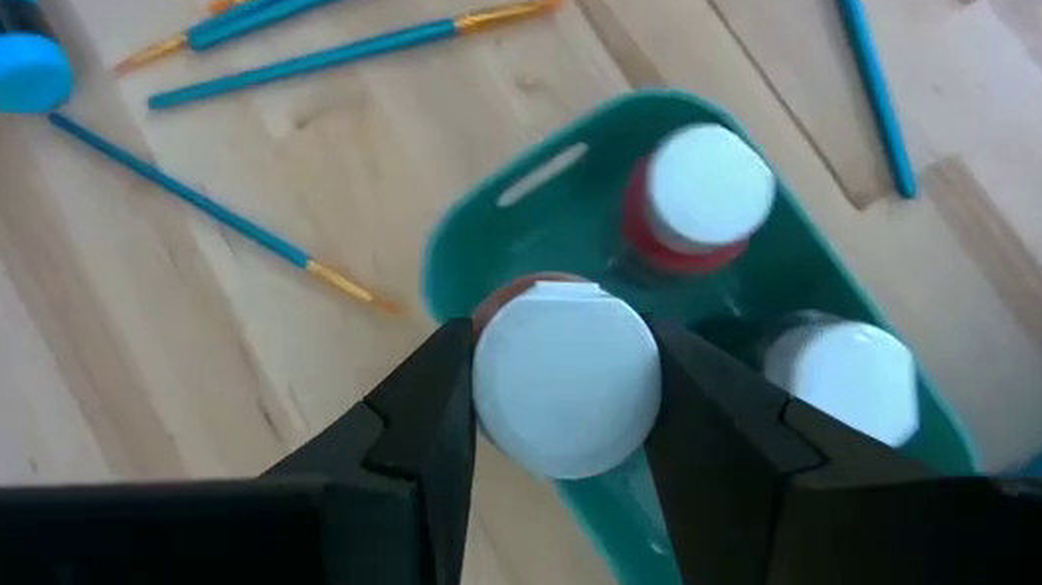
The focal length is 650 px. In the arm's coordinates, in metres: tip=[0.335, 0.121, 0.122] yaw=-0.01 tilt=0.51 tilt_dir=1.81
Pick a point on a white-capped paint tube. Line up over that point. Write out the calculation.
White-capped paint tube: at (568, 376)
Going straight down, the gripper lands at: (571, 351)
Error right in the image: about 0.000 m
Error up in the image: about -0.003 m
Image right, in the arm's axes = (cos(yaw), sin(yaw)) = (cos(-0.01), sin(-0.01)) = (1.000, -0.010)
Image up, in the arm's axes = (-sin(yaw), cos(yaw)) = (0.010, 1.000)
Move = error right * image right + error up * image up = 0.000 * (1.000, -0.010) + (-0.003) * (0.010, 1.000) = (0.000, -0.003) m
Target = tip + move = (0.335, 0.121) + (0.000, -0.003) = (0.335, 0.118) m
Distance to move = sqrt(0.000^2 + (-0.003)^2) = 0.003 m
Lined up to begin with (within 0.02 m)? 0.003 < 0.02, so yes
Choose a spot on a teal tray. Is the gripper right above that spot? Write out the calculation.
Teal tray: at (532, 188)
Going straight down, the gripper lands at: (571, 351)
Error right in the image: about -0.015 m
Error up in the image: about 0.047 m
Image right, in the arm's axes = (cos(yaw), sin(yaw)) = (cos(-0.01), sin(-0.01)) = (1.000, -0.010)
Image up, in the arm's axes = (-sin(yaw), cos(yaw)) = (0.010, 1.000)
Move = error right * image right + error up * image up = -0.015 * (1.000, -0.010) + 0.047 * (0.010, 1.000) = (-0.015, 0.047) m
Target = tip + move = (0.335, 0.121) + (-0.015, 0.047) = (0.320, 0.168) m
Distance to move = sqrt((-0.015)^2 + 0.047^2) = 0.049 m
Lined up (within 0.02 m)? 0.049 >= 0.02, so no
